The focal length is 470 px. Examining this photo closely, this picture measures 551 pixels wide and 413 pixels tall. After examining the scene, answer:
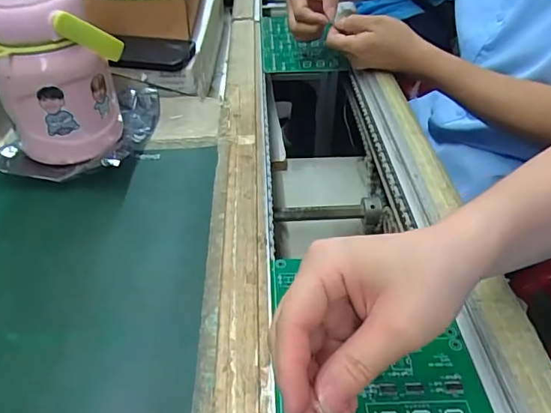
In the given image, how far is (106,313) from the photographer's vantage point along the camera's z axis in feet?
1.076

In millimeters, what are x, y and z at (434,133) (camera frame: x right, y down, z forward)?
(272, -125, 796)

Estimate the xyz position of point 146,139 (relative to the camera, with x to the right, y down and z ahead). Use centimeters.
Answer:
(-13.7, -7.1, 48.9)

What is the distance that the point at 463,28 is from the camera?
64.8 centimetres

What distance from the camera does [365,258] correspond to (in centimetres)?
22.5

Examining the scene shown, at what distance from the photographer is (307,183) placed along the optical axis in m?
0.623

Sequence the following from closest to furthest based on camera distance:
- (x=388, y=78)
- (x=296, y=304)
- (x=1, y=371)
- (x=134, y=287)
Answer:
(x=296, y=304) < (x=1, y=371) < (x=134, y=287) < (x=388, y=78)

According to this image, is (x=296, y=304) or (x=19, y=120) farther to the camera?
(x=19, y=120)

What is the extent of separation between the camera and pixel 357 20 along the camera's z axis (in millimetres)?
564

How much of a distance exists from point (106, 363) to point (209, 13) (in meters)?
0.592

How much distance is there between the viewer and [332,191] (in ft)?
2.041

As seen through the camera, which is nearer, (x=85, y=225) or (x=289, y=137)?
(x=85, y=225)

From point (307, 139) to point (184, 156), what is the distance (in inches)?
49.73

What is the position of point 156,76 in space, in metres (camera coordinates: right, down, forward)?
(-0.141, -0.153, 0.543)

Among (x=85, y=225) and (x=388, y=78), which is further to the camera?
(x=388, y=78)

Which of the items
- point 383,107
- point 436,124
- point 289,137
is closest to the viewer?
point 383,107

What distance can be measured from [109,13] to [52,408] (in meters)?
0.461

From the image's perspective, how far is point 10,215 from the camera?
39.9 centimetres

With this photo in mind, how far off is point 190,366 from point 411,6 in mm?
1083

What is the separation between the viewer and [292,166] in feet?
2.085

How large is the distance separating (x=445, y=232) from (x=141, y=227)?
24.6cm

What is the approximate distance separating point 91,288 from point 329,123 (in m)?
0.895

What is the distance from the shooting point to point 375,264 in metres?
0.223
